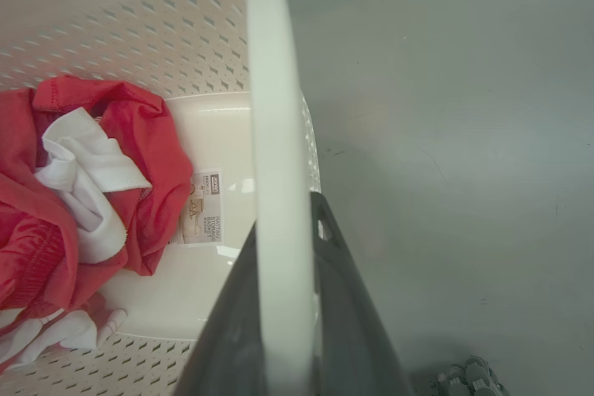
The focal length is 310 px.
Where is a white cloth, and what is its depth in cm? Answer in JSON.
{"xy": [87, 175], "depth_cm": 19.0}
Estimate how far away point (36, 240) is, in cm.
16.7
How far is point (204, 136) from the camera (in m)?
0.24
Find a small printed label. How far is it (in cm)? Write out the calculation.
Location: (205, 206)
Opposite edges: (196, 172), (196, 245)
Span in pixels = 245 - 172 = 73 px
Real span ≈ 5.5 cm
Distance from the camera = focal length · real span / span in pixels = 310 · 5.5 / 73 = 23.4 cm
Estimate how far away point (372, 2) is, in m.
0.34
